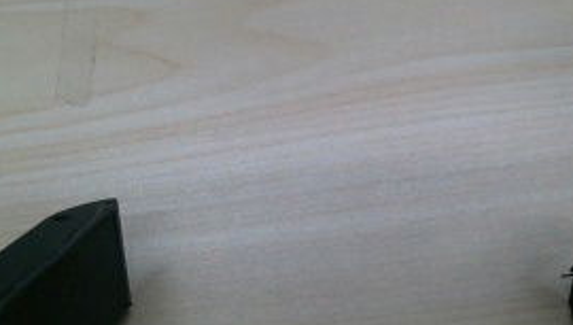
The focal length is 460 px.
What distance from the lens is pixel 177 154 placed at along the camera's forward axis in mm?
117

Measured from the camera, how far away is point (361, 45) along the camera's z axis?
13.2cm

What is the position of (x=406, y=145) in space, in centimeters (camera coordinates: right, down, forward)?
(3.0, -0.4, 11.5)

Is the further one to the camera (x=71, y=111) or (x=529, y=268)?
(x=71, y=111)

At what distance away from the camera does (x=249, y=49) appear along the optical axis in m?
0.133

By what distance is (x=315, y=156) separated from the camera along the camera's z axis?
0.115 metres

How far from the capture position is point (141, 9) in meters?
0.142

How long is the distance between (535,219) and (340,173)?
0.154ft

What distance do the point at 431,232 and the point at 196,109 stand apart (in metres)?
0.067

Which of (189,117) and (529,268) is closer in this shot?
(529,268)

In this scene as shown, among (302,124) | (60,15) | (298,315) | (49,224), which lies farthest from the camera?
(60,15)

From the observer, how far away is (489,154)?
11.3 centimetres

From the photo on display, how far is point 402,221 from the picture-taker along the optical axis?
105 mm

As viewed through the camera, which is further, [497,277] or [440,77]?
[440,77]

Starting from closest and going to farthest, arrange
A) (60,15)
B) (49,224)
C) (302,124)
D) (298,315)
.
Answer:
(49,224), (298,315), (302,124), (60,15)

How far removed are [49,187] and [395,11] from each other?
106 millimetres

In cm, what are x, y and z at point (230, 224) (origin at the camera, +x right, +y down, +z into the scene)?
(-1.3, 1.4, 10.7)

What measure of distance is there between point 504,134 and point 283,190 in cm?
5.8

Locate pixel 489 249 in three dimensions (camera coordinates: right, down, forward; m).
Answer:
(0.046, 0.020, 0.101)

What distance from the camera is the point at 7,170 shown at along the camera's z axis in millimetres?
117

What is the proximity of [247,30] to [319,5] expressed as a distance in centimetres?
2.3

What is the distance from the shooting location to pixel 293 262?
0.102m

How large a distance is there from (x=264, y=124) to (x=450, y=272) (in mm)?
58
